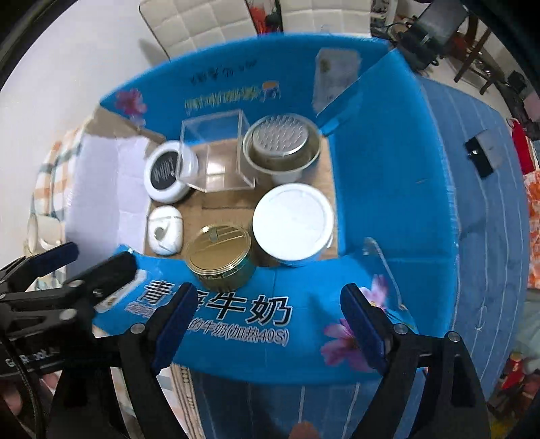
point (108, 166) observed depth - 18.3 centimeters
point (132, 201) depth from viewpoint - 21.2 centimeters
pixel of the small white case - (165, 230)
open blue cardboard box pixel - (387, 202)
